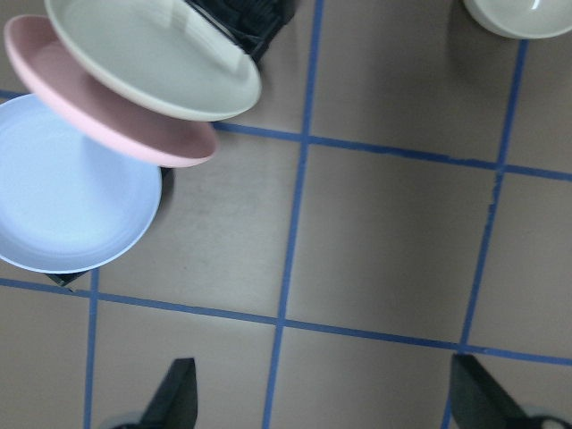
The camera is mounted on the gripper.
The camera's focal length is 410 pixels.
**depth of the point at <219, 266>**
Around 0.495 meters

**What's the distance from my viewpoint to the point at <39, 160>?**
Around 0.468 meters

**Looking at this photo, would you say the point at <154, 409> is nearer to the camera than the point at <14, 30>? Reply YES or NO.**
YES

**I want to know how far the point at <12, 325> is from the camera.**
Around 0.504 meters

